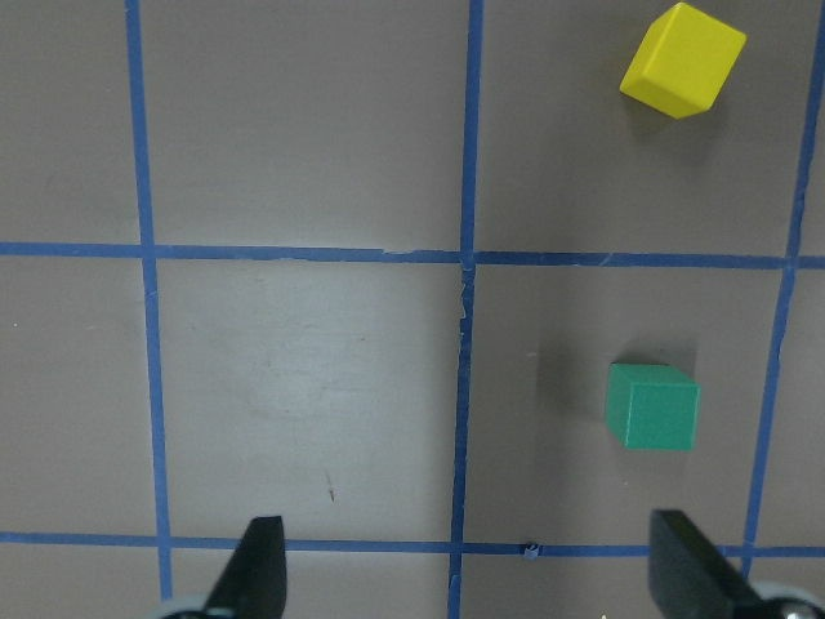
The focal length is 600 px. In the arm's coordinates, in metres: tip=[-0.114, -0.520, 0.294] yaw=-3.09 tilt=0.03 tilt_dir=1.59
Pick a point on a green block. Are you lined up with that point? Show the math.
Green block: pixel (651, 399)
Going straight down, the gripper lands at: (435, 330)
Gap right in the picture ≈ 0.148 m
Gap up in the picture ≈ -0.042 m
Picture right, in the arm's axes = (cos(yaw), sin(yaw)) = (cos(-3.09), sin(-3.09)) = (-0.999, -0.052)
Picture up, in the arm's axes = (-sin(yaw), cos(yaw)) = (0.052, -0.999)
Move = gap right × picture right + gap up × picture up = 0.148 × (-0.999, -0.052) + (-0.042) × (0.052, -0.999) = (-0.150, 0.034) m
Goal = tip + move = (-0.114, -0.520) + (-0.150, 0.034) = (-0.264, -0.486) m
Distance to move = √((-0.150)² + 0.034²) = 0.154 m
Lined up (within 0.02 m)? 0.154 ≥ 0.02, so no
